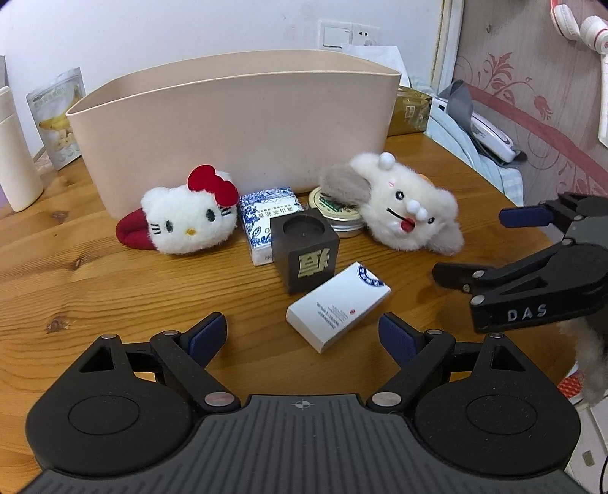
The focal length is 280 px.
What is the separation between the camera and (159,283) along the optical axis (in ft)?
0.60

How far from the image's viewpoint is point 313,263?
0.17m

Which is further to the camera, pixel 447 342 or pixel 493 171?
pixel 493 171

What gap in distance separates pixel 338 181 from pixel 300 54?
24.0 cm

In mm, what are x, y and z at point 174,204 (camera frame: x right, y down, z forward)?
(-86, -30, 175)

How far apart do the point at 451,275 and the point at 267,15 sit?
0.64 meters

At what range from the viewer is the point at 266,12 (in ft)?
1.52

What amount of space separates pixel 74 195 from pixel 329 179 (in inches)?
12.31

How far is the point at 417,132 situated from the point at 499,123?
1.304ft

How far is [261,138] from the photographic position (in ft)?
0.64

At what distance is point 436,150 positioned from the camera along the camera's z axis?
0.37 meters

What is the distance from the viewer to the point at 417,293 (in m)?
0.19

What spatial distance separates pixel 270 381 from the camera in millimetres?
141

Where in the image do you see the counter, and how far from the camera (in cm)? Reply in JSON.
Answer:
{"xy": [95, 266], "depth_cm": 19.1}

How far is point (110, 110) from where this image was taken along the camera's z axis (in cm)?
13.7

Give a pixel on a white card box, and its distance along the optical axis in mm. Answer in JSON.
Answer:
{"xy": [338, 306], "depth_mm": 161}

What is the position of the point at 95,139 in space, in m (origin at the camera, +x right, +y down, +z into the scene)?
(-0.146, -0.077, 0.149)

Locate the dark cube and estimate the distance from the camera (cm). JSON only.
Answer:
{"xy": [306, 252], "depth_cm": 15.5}

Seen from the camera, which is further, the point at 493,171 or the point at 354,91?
the point at 493,171

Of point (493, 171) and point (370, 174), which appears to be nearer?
point (370, 174)
